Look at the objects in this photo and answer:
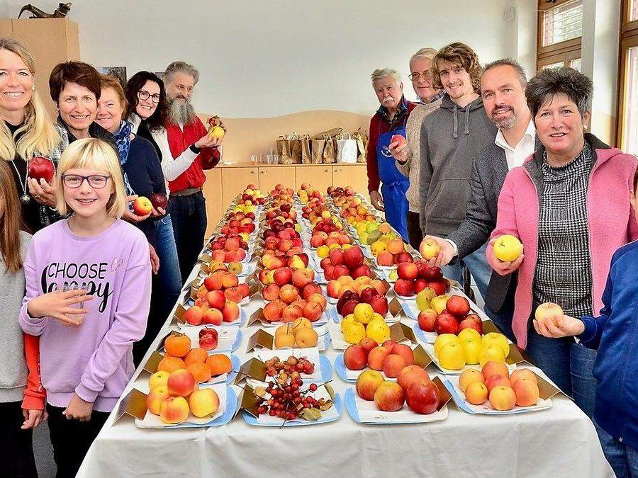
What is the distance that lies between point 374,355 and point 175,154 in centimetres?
284

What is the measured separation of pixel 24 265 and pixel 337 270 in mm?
1103

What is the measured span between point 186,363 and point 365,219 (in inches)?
83.8

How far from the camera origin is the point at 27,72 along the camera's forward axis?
2.13m

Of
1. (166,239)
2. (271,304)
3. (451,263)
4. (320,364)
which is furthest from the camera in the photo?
(166,239)

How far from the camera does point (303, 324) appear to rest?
1853 mm

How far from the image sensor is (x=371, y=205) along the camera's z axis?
4.77 m

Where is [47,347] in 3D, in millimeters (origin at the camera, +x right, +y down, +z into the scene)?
(-764, 306, 1804)

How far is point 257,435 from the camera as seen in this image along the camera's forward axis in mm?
1382

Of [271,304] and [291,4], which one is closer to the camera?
[271,304]

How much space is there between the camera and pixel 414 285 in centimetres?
229

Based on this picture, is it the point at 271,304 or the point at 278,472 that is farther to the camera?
the point at 271,304

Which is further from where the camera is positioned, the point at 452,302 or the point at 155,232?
the point at 155,232

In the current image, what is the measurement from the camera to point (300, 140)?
24.0 ft

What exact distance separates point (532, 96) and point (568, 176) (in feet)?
0.88

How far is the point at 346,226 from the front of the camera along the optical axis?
140 inches

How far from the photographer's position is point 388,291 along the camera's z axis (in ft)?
7.49

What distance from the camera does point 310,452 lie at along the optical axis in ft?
4.56

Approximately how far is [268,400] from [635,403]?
2.88ft

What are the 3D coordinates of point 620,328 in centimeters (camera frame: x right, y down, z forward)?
(75, 22, 156)

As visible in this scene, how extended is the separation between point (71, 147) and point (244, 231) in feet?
5.58

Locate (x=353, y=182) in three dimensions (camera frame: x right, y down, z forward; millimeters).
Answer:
(391, -645, 7217)

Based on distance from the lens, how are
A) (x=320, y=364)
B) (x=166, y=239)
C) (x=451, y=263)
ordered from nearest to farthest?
(x=320, y=364), (x=451, y=263), (x=166, y=239)
